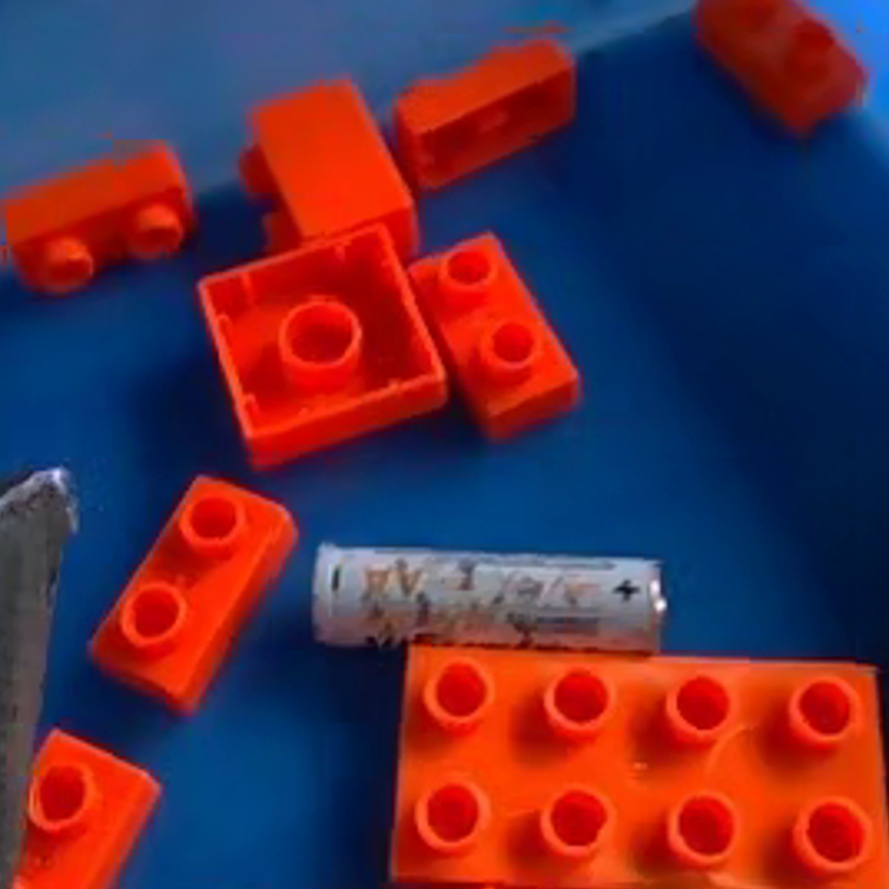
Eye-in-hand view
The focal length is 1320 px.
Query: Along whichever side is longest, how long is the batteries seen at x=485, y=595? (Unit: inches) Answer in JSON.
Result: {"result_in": 1.9}
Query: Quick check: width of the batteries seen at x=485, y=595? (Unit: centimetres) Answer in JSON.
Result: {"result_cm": 1.2}
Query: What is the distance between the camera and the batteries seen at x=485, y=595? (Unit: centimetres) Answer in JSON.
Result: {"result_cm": 17.6}
